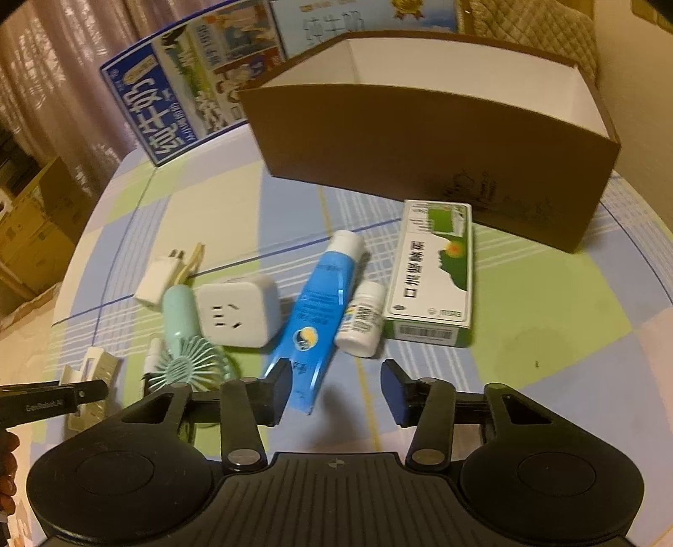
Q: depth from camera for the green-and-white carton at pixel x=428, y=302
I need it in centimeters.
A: 19.1 cm
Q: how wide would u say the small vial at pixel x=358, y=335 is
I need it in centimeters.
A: 2.5 cm
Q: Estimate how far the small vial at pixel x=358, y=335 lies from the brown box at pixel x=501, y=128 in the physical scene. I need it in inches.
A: 6.7 in
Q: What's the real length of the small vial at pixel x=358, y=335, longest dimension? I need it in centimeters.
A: 5.1 cm
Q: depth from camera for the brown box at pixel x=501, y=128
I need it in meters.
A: 0.171 m
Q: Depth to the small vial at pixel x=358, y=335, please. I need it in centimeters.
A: 19.4 cm
